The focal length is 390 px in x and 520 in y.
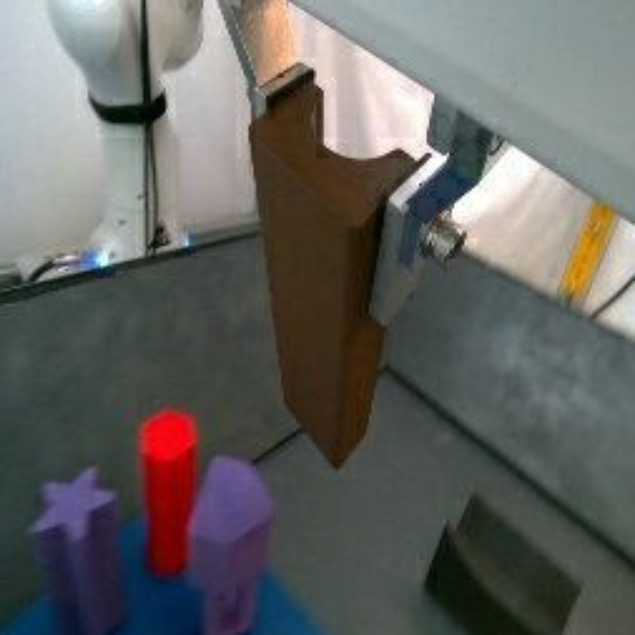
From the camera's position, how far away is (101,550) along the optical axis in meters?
0.252

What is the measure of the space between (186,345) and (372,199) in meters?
0.381

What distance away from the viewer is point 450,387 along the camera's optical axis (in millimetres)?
620

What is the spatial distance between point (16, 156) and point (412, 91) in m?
0.775

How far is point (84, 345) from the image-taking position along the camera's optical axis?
0.381 m

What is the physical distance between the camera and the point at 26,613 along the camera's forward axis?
0.929 ft

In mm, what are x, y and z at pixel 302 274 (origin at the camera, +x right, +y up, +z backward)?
(-5, 11, -140)

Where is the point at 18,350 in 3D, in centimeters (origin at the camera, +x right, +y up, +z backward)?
(-27.0, -2.2, -34.6)

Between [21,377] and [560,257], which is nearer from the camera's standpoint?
[21,377]

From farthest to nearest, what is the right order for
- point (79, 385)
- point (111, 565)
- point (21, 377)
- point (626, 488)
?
1. point (626, 488)
2. point (79, 385)
3. point (21, 377)
4. point (111, 565)

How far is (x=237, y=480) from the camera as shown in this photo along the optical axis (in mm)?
271

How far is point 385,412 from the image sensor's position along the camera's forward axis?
23.68 inches

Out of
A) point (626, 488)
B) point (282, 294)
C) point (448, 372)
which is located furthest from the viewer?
point (448, 372)

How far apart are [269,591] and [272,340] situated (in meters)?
0.252

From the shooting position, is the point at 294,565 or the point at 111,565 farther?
the point at 294,565

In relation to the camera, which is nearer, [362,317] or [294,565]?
[362,317]

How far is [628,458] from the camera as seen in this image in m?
0.511

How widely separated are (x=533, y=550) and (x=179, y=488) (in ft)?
1.234

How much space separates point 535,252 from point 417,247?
0.673 meters

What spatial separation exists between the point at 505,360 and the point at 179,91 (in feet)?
2.568

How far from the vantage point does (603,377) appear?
1.807 ft

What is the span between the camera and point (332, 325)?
13.9 centimetres

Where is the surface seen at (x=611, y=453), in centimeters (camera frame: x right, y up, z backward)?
(38.6, -13.4, -51.9)
